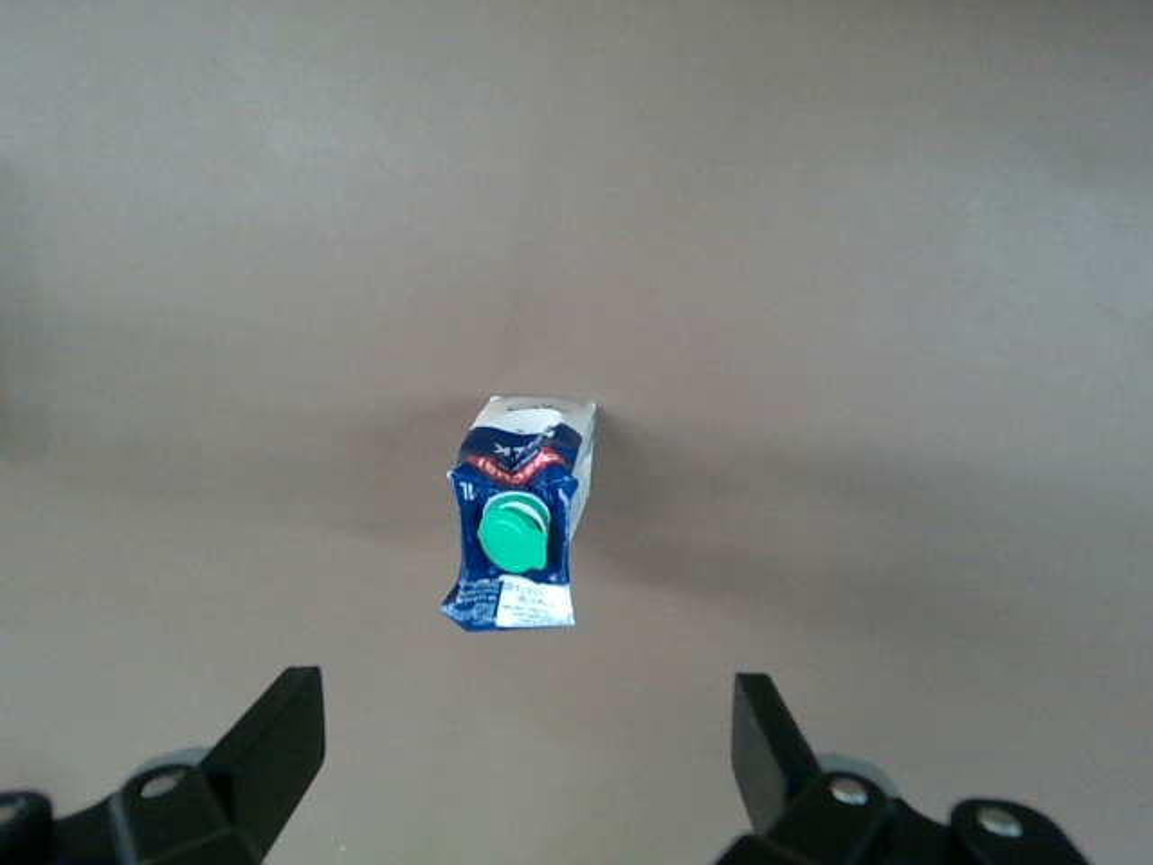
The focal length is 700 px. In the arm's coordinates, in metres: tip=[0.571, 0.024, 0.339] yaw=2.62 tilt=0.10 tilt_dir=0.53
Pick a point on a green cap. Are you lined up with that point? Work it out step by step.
Green cap: at (514, 523)
Going straight down, the gripper lands at: (570, 497)
Gap right in the picture ≈ -0.023 m
Gap up in the picture ≈ -0.005 m
Picture right, in the arm's axes = (cos(yaw), sin(yaw)) = (cos(2.62), sin(2.62)) = (-0.867, 0.498)
Picture up, in the arm's axes = (-sin(yaw), cos(yaw)) = (-0.498, -0.867)
Move = gap right × picture right + gap up × picture up = -0.023 × (-0.867, 0.498) + (-0.005) × (-0.498, -0.867) = (0.022, -0.007) m
Goal = tip + move = (0.571, 0.024) + (0.022, -0.007) = (0.593, 0.017) m
Length of the move = √(0.022² + (-0.007)²) = 0.023 m
Lined up (within 0.02 m)? 0.023 ≥ 0.02, so no
